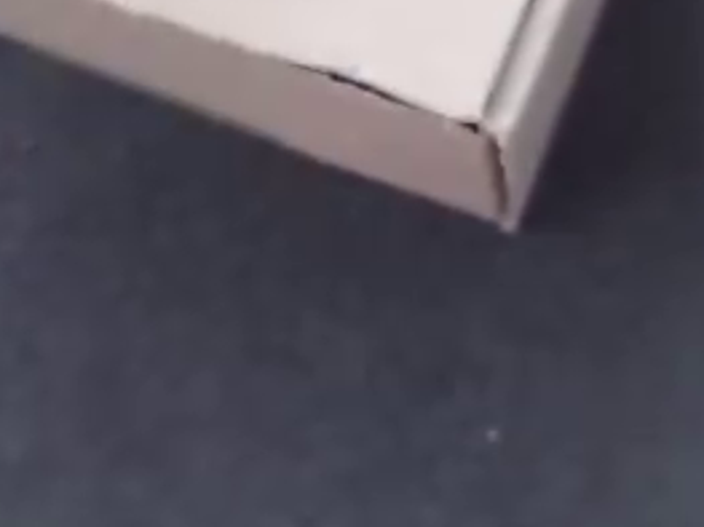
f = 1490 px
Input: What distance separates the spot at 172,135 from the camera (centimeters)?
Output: About 37.1 centimeters.
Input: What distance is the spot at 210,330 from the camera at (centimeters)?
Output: 36.2 centimeters from the camera.
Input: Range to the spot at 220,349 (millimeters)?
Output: That's 360 millimeters.
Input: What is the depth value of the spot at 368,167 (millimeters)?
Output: Its depth is about 349 millimeters.
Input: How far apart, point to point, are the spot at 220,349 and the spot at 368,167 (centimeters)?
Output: approx 5.8 centimeters
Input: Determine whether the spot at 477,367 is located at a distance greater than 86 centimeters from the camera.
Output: no
